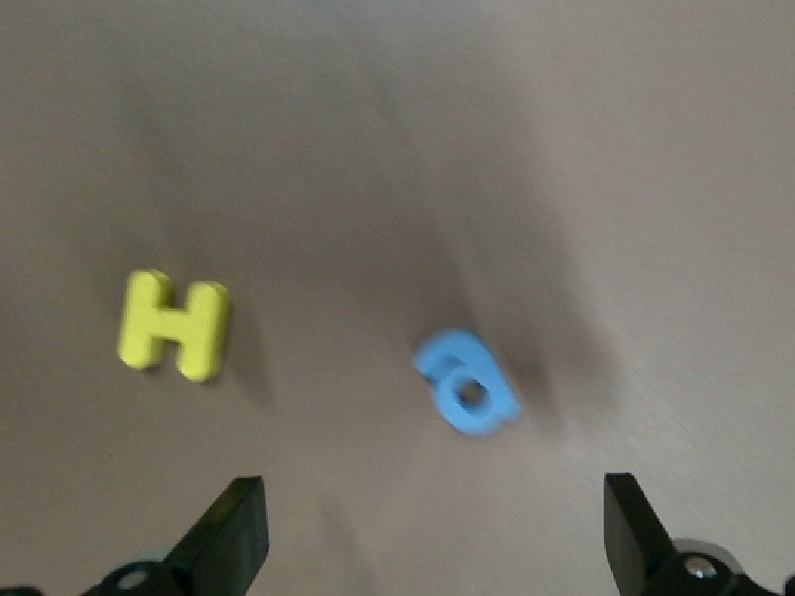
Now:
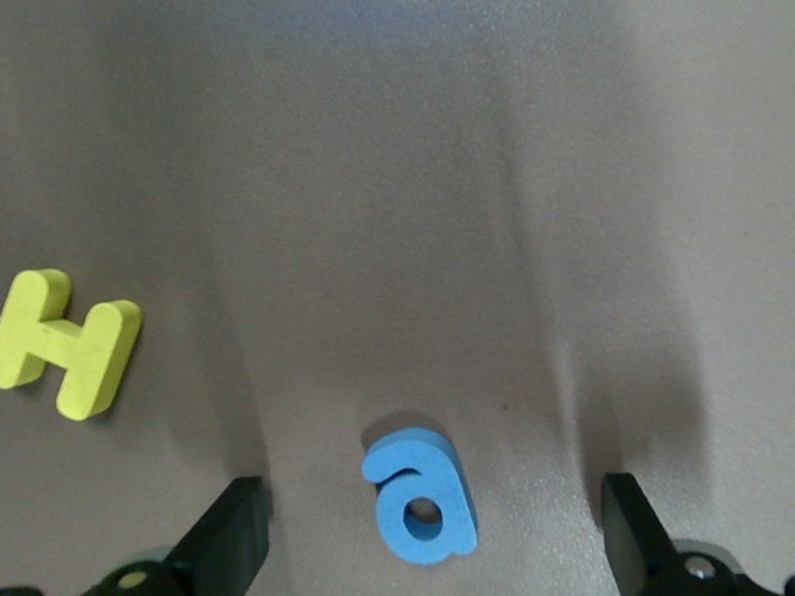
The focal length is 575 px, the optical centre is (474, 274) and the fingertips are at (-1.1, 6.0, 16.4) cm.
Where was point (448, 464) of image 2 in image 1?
[484, 352]
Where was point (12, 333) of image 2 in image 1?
[134, 320]
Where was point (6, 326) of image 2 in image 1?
[128, 315]
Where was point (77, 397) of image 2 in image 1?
[195, 361]
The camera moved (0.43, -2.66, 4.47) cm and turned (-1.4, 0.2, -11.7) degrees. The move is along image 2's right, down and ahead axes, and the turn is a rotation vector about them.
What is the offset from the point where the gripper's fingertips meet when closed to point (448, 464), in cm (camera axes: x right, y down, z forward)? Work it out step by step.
Match in image 1: (484, 352)
Lens distortion: small
Without the rotation = (484, 352) rotated by (1.4, -0.2, 11.7) degrees = (467, 338)
Disparity in y = 338 - 464 = -126 px
Pixels from centre = 338 - 274 = 64 px
Depth = (focal length × move down - pixels from centre × move ahead) / disparity = (575 × (-2.66) - 64 × 4.47) / (-126) = (-1529.5 - 286.08) / (-126) = -1815.58 / (-126) = 14.4 cm
Right of the camera = (x - centre x) × depth / focal length = (448 - 474) × 14.4 / 575 = -0.7 cm
Down from the camera = (y - centre y) × depth / focal length = (464 - 274) × 14.4 / 575 = 4.8 cm
From the fingertips = (right, down, depth) - fingertips = (-0.7, 4.8, 14.4) - (-1.1, 6.0, 16.4) = (0.4, -1.2, -2.0) cm
If I closed now, would that point be between the fingertips? maybe
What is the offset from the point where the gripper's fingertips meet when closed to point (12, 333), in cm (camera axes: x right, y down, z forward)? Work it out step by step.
Match in image 1: (134, 320)
Lens distortion: small
Without the rotation = (134, 320) rotated by (1.4, -0.2, 11.7) degrees = (131, 236)
Disparity in x = 131 - 12 = 119 px
Pixels from centre = 131 - 474 = -343 px
Depth = (focal length × move right - pixels from centre × move ahead) / disparity = (575 × 0.43 - (-343) × 4.47) / 119 = (247.25 - (-1533.21)) / 119 = 1780.46 / 119 = 15.0 cm
Right of the camera ≈ -12.2 cm
Down from the camera ≈ 1.6 cm
From the fingertips = (right, down, depth) - fingertips = (-12.2, 1.6, 15.0) - (-1.1, 6.0, 16.4) = (-11.1, -4.4, -1.4) cm
If I closed now, would that point be between the fingertips? no
